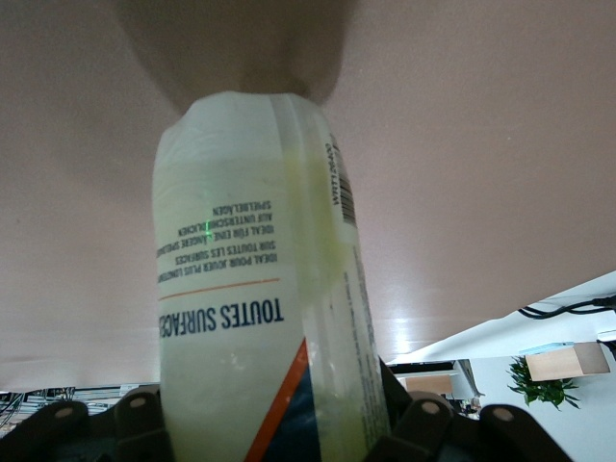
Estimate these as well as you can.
Query: Can you tell how far the can at (x=255, y=318) is from the camera, in centimetres? Digits only.
Result: 10.1
Query: Compute the norm of the vector from the point at (x=115, y=235) to the can at (x=255, y=318). In centimetres, please. Digits only.
Result: 20.3
Query: From this vantage point, how far off is the point at (x=299, y=195), in centimetres? Digits only.
Result: 11.2
Query: I'm trying to figure out if the point at (x=504, y=186) or the point at (x=423, y=225) is closer to the camera. Which?
Result: point at (x=504, y=186)
Query: How distant is the point at (x=504, y=186) from the point at (x=548, y=166), in centimetres? Digits only.
Result: 2.6
